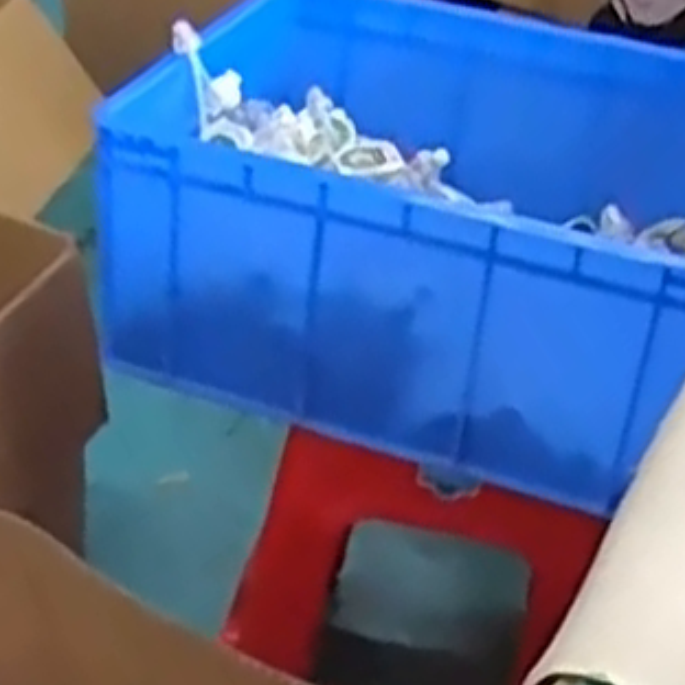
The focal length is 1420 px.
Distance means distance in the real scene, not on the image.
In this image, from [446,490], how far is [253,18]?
0.49m

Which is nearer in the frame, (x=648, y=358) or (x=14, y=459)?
(x=648, y=358)

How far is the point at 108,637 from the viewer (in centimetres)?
87.7

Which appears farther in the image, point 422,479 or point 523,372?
point 422,479

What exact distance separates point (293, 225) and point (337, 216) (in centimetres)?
4.4

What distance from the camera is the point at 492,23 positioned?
1375 mm

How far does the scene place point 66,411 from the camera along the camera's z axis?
140.4 cm

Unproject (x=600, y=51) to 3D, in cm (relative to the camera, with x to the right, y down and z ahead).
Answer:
(23.8, -26.9, 135.9)

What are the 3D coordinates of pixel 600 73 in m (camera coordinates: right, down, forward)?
(0.239, -0.249, 1.361)

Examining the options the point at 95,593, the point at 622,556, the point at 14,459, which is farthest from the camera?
the point at 14,459

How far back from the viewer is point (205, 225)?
3.677 ft

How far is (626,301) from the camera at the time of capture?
3.310ft

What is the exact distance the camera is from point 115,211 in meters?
1.14

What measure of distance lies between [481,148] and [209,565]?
789mm

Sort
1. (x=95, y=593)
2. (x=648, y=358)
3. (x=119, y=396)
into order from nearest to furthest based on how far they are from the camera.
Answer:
(x=95, y=593) < (x=648, y=358) < (x=119, y=396)

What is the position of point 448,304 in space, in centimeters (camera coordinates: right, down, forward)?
(7.9, -2.8, 107.1)

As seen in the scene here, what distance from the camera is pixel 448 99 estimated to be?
1.40 meters

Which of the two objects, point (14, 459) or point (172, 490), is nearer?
point (14, 459)

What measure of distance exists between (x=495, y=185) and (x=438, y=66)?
0.419 feet

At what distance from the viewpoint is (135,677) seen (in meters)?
0.90

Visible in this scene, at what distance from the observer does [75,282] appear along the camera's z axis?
1435 mm

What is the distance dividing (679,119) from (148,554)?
94.9 cm

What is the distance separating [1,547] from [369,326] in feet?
1.20
